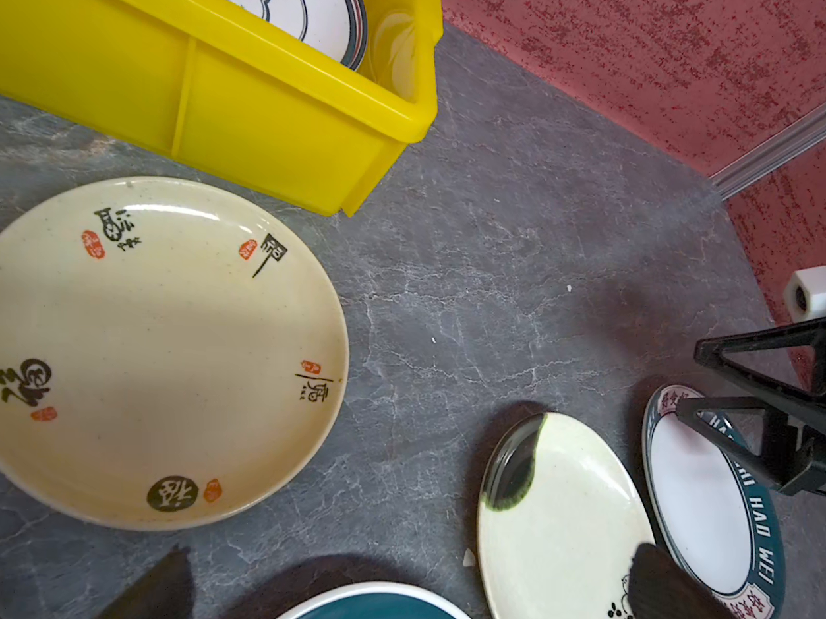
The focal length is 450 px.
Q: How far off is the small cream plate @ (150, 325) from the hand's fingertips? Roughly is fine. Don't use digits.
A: Seven inches
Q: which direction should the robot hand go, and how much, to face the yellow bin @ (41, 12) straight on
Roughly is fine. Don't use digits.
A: Left: six inches, then up: four inches
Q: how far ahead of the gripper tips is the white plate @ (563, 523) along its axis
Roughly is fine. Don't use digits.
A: Six inches
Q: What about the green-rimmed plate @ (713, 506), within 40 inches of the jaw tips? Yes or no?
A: Yes
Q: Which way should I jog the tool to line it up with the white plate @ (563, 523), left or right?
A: Right
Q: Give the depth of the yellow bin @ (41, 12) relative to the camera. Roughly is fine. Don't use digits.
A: Seven inches
